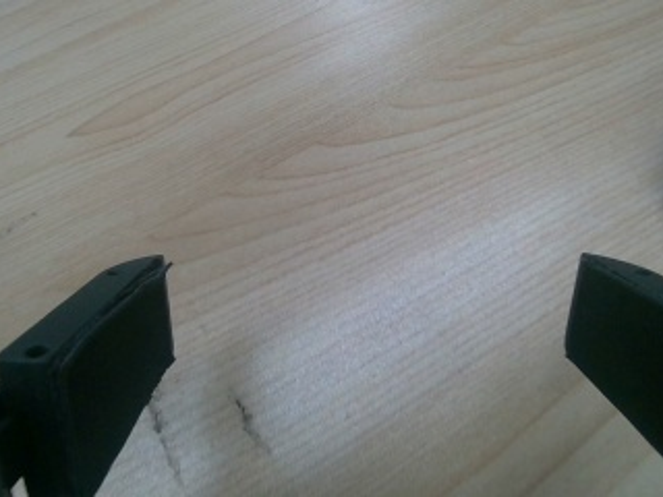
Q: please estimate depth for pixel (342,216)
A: 5.5 in
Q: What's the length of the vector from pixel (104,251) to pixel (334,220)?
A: 2.8 in
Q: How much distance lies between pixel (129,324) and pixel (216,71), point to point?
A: 4.9 in
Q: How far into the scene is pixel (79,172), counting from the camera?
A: 5.9 in
